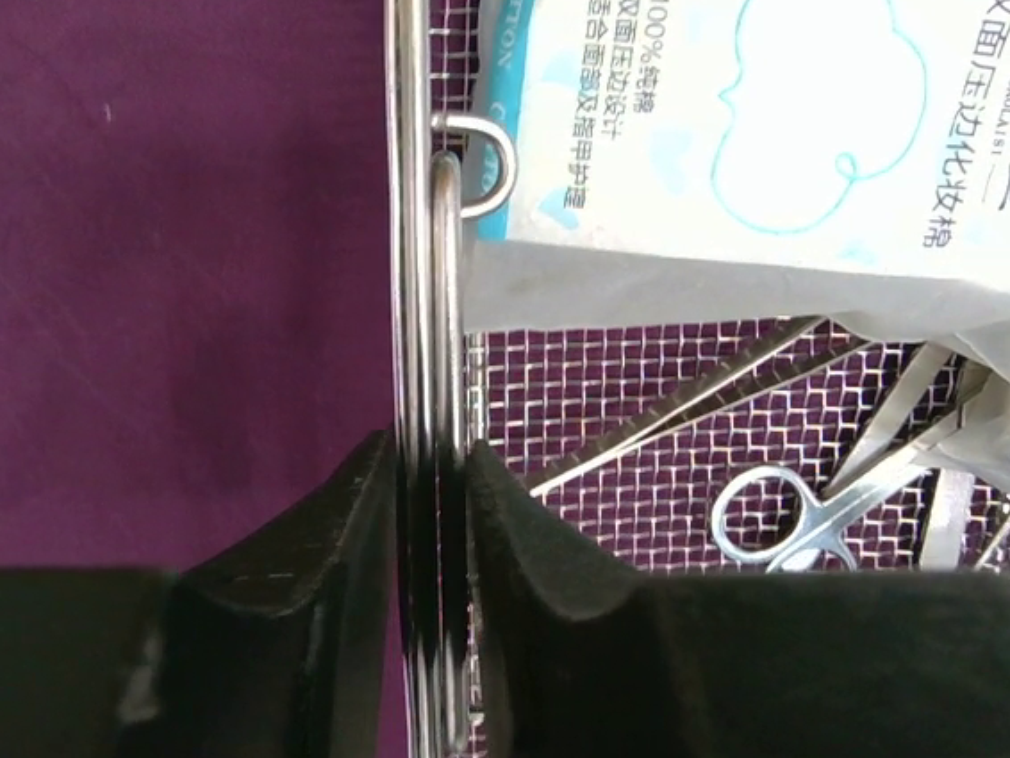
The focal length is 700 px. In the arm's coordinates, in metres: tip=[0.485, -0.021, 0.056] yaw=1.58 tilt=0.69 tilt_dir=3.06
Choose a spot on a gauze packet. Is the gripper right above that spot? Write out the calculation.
Gauze packet: at (736, 91)
Spot straight below the gripper: (428, 451)
Error right in the image ≈ 0.057 m
Error up in the image ≈ 0.071 m
Image right, in the arm's axes = (cos(yaw), sin(yaw)) = (cos(1.58), sin(1.58)) = (-0.009, 1.000)
Image up, in the arm's axes = (-sin(yaw), cos(yaw)) = (-1.000, -0.009)
Move = error right · image right + error up · image up = 0.057 · (-0.009, 1.000) + 0.071 · (-1.000, -0.009) = (-0.072, 0.056) m
Target = tip + move = (0.485, -0.021) + (-0.072, 0.056) = (0.413, 0.035) m
Distance to move = √((-0.072)² + 0.056²) = 0.091 m
Lined up (within 0.02 m)? 0.091 ≥ 0.02, so no
